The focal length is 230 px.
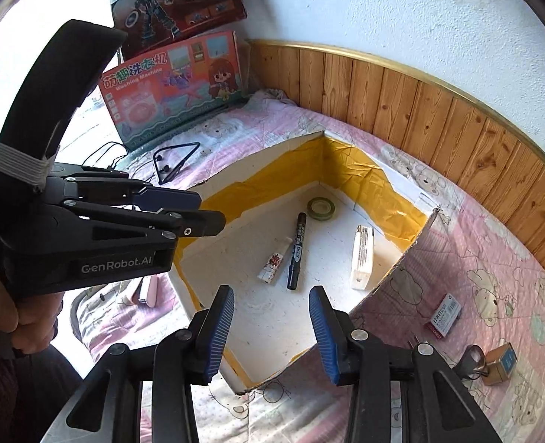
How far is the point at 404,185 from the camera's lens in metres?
0.27

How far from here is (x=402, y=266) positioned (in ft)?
1.01

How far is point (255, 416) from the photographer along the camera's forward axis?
0.587 feet

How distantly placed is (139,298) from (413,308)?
382 mm

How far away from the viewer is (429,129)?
414mm

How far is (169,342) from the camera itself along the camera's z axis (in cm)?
6.6

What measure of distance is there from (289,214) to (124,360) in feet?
1.11

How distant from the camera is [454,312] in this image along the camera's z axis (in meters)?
0.24

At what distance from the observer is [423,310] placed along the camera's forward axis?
257 mm

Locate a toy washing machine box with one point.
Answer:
(170, 88)

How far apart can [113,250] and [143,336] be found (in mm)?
217

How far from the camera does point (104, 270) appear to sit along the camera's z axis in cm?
7.4

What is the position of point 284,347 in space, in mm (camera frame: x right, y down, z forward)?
(14, 152, 245)

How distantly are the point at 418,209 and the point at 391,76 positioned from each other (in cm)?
37.3

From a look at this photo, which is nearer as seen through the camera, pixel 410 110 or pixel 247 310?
pixel 247 310

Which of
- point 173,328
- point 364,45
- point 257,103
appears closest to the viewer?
point 173,328

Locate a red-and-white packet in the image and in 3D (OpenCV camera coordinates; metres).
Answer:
(444, 316), at (0.247, 0.132, 0.233)

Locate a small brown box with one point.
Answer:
(501, 363)

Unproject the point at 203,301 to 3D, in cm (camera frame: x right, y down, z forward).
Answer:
(-9.2, 10.7, 28.0)

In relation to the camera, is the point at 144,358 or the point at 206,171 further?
the point at 206,171
